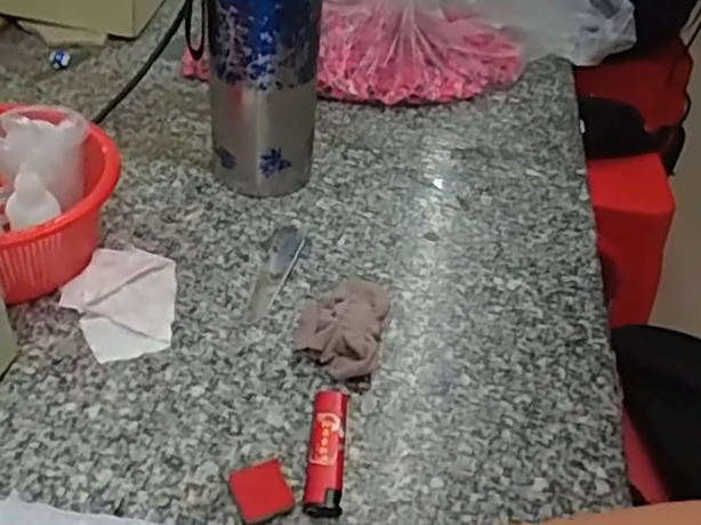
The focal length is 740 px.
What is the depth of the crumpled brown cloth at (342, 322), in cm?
47.1
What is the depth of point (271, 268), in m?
0.517
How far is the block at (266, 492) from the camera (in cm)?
38.7
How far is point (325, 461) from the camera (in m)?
0.402
